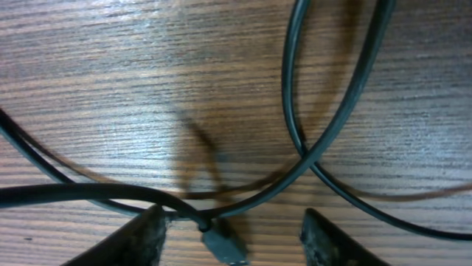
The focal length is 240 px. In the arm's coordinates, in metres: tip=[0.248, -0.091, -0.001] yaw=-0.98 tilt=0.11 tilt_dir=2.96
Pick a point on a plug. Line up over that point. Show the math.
Plug: at (222, 241)
Where the gripper would land: (236, 201)
Gap right in the image ≈ -0.006 m
Gap up in the image ≈ -0.021 m
Image right, in the arm's axes = (cos(yaw), sin(yaw)) = (cos(-0.98), sin(-0.98)) = (0.557, -0.830)
Image up, in the arm's axes = (-sin(yaw), cos(yaw)) = (0.830, 0.557)
Move = gap right × image right + gap up × image up = -0.006 × (0.557, -0.830) + (-0.021) × (0.830, 0.557) = (-0.021, -0.007) m
New position = tip + move = (0.248, -0.091) + (-0.021, -0.007) = (0.227, -0.098) m
Length of the move = √((-0.021)² + (-0.007)²) = 0.022 m
Lined up already (within 0.02 m)? 0.022 ≥ 0.02, so no
